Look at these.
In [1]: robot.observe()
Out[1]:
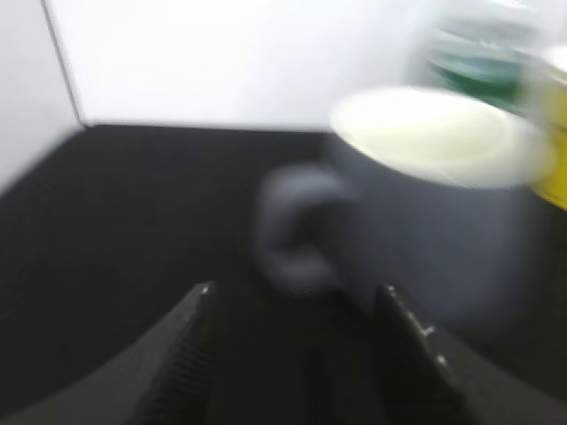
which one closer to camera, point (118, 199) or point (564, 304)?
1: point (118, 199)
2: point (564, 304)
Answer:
2: point (564, 304)
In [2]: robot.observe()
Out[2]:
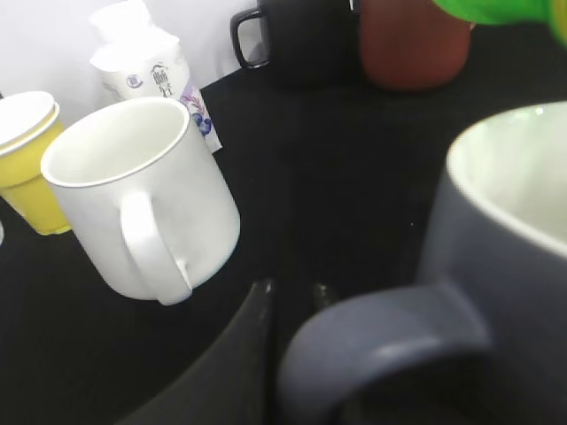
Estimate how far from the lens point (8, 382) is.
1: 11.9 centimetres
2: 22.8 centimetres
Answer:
2: 22.8 centimetres
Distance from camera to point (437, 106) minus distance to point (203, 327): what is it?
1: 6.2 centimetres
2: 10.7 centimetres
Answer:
2: 10.7 centimetres
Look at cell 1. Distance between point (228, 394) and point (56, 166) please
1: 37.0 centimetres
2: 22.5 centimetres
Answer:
2: 22.5 centimetres
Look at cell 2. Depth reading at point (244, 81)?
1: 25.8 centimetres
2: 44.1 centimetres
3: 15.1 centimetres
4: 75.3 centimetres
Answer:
2: 44.1 centimetres
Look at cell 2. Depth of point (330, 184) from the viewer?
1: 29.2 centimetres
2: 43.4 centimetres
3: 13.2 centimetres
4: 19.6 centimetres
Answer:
1: 29.2 centimetres
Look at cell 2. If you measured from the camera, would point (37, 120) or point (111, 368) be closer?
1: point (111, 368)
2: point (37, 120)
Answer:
1: point (111, 368)
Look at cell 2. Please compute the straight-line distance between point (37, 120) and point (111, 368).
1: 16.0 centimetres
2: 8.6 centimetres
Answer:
1: 16.0 centimetres
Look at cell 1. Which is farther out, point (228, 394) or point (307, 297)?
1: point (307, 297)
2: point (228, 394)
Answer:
1: point (307, 297)
